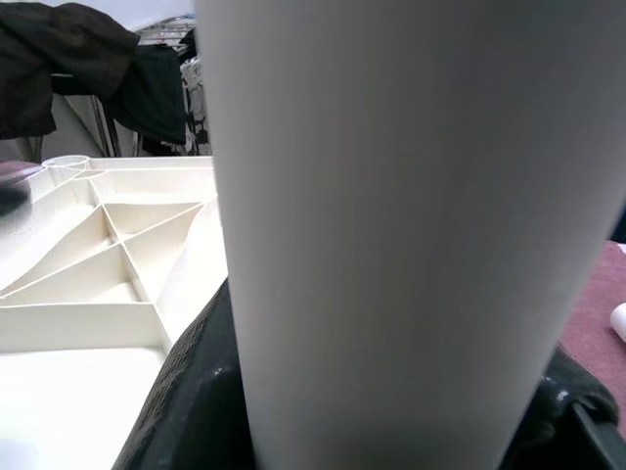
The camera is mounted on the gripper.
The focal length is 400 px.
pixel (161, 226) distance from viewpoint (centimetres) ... 32
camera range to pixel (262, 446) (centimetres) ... 6
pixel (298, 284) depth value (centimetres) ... 5
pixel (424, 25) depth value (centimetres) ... 4
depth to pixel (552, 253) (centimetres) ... 5
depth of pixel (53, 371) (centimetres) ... 22
